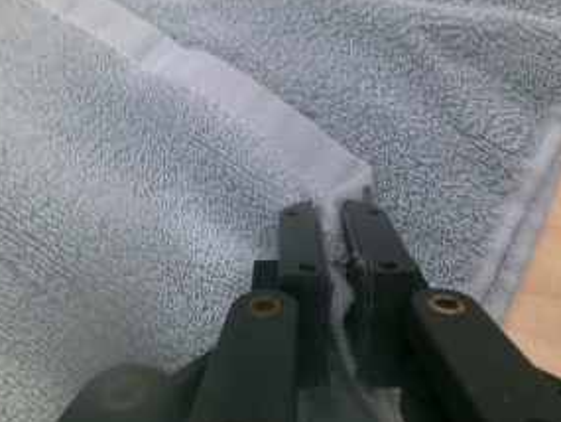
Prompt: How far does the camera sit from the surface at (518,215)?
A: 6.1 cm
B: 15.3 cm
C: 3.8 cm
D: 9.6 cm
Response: D

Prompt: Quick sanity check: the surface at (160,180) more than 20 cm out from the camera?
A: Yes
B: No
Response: B

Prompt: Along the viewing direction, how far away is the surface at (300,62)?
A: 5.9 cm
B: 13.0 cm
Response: B

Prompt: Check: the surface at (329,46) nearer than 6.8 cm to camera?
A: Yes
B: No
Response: B

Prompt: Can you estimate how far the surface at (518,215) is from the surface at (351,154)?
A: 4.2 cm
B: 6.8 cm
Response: A

